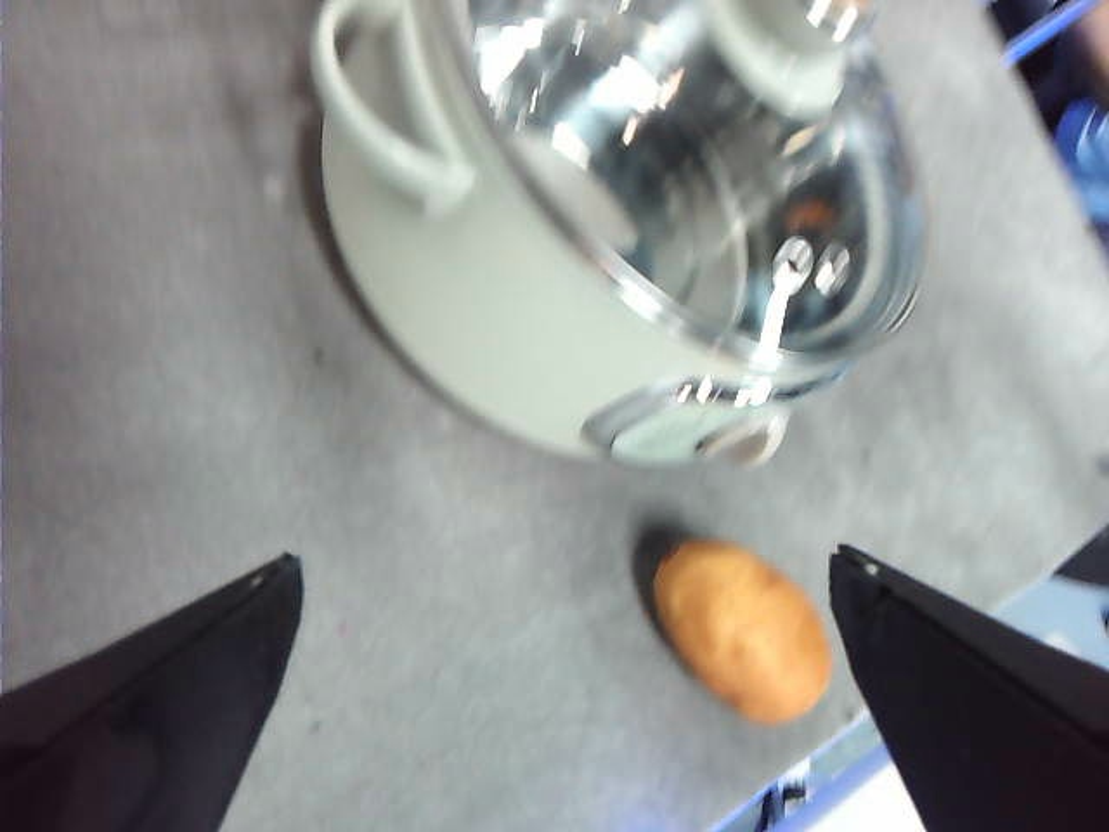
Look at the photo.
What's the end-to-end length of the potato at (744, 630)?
About 9.8 cm
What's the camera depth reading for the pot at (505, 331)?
About 27.9 cm
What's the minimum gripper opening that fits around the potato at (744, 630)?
About 6.5 cm
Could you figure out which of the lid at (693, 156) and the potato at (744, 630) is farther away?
The lid
